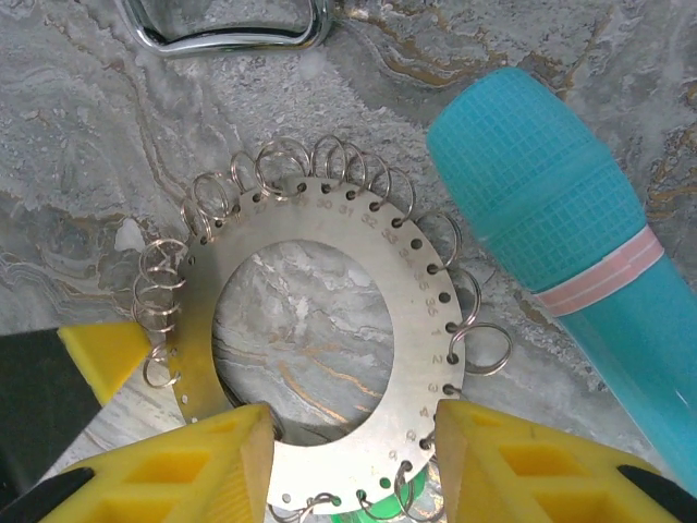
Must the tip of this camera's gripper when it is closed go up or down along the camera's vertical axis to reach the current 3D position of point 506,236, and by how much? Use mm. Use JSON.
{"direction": "up", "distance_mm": 43}

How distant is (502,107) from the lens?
0.387 feet

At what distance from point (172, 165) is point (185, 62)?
1.98 inches

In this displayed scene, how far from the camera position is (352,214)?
0.18 m

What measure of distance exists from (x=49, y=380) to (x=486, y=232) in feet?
0.53

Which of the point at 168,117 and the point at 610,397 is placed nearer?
the point at 610,397

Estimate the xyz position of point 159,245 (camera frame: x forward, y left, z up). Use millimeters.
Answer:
(213, 96, 8)

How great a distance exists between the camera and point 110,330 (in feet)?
0.59

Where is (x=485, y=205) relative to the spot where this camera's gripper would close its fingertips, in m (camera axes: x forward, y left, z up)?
(0.034, -0.039, 0.052)

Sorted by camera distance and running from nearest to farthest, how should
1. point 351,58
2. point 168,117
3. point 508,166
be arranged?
point 508,166 < point 351,58 < point 168,117

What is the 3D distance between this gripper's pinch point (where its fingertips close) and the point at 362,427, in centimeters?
9.1

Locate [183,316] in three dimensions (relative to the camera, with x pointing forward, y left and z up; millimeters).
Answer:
(207, 81, -27)

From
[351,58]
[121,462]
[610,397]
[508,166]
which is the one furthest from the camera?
[351,58]

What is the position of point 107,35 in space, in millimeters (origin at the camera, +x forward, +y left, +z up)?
(224, 129, 121)

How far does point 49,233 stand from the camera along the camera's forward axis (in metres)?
0.24

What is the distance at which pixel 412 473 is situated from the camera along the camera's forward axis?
0.17m

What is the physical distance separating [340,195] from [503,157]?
0.08 metres

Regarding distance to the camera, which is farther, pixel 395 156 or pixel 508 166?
pixel 395 156

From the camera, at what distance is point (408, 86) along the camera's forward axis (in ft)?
0.56

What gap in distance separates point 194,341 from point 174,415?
0.04 metres

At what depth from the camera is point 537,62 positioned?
0.15 m

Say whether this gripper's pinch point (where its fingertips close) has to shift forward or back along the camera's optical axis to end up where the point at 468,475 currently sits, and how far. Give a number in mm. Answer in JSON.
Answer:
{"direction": "back", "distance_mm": 23}

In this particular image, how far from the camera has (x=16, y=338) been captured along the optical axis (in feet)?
0.49

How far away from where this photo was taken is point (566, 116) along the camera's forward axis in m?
0.11

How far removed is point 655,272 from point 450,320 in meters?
0.07

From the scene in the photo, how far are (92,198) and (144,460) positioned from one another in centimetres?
20.4

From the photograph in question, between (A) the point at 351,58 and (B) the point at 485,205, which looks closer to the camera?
(B) the point at 485,205
